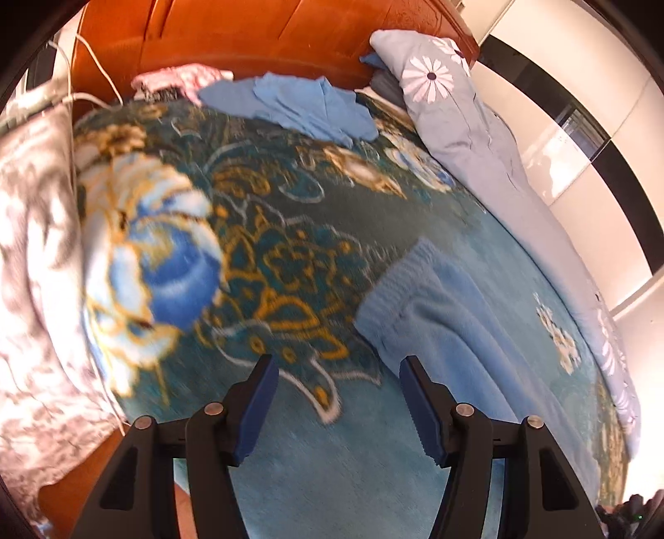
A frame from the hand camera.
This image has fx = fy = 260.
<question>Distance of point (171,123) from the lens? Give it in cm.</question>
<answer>21.4 cm</answer>
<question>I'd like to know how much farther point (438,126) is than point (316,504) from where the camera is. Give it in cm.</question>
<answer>36.9 cm</answer>
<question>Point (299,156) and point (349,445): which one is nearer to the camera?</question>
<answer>Point (349,445)</answer>
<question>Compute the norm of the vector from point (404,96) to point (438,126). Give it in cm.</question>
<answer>10.8 cm</answer>
